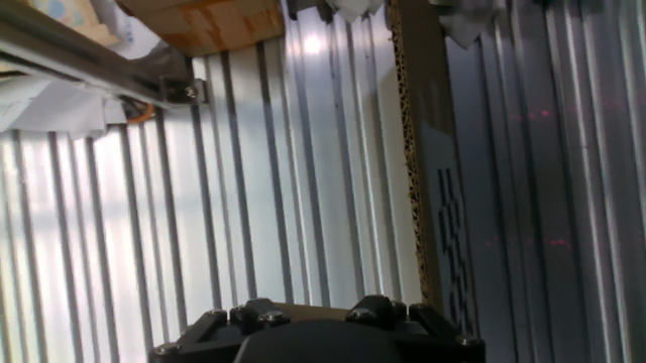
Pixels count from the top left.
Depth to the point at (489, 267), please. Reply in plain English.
0.505 meters, roughly.
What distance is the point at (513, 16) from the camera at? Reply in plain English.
I'd say 0.506 meters.
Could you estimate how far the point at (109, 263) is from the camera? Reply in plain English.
I'd estimate 0.507 meters.
